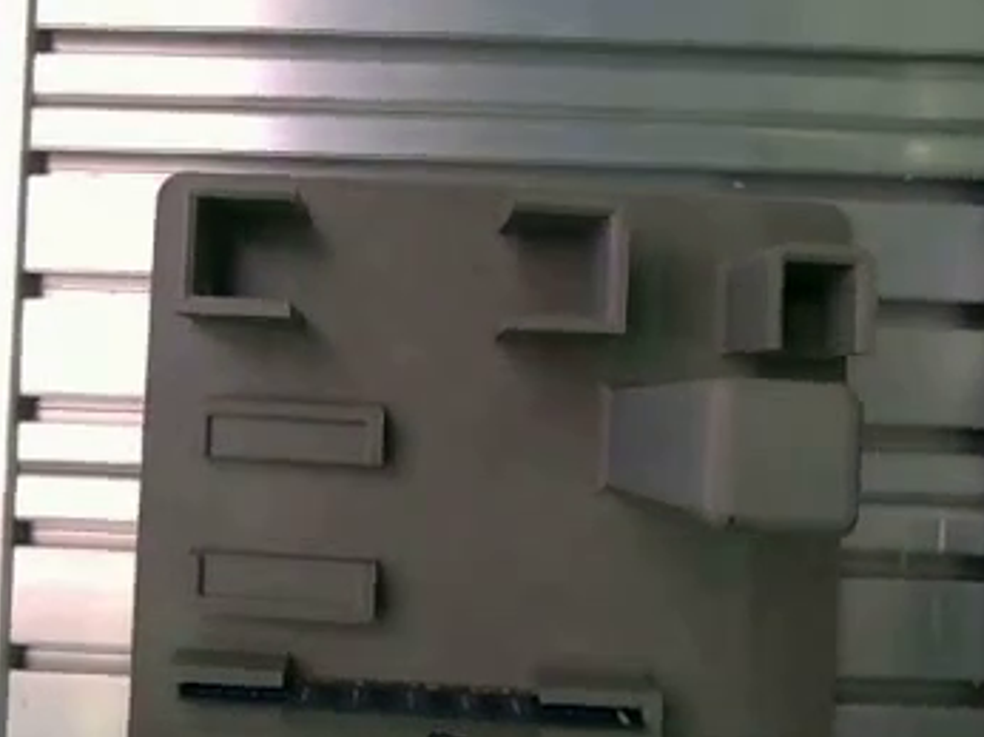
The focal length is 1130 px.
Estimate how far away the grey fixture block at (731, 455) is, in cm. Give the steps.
Real span ≈ 2.7 cm
Edge pixels: (729, 523), (735, 378)
Span in pixels = √((735 - 729)² + (523 - 378)²) = 145 px
Depth = focal length × real span / span in pixels = 1130 × 2.7 / 145 = 21.0 cm
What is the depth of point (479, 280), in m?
0.35
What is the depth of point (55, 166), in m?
0.37
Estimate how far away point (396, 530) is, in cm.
35.0
